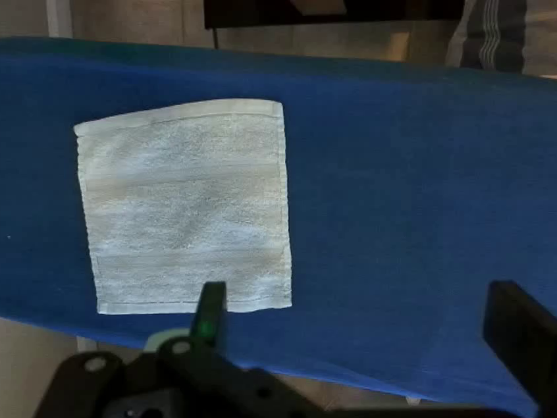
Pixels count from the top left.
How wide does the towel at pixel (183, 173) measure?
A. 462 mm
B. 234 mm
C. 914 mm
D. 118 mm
B. 234 mm
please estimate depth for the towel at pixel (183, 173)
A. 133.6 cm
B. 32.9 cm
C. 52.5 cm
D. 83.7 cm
C. 52.5 cm
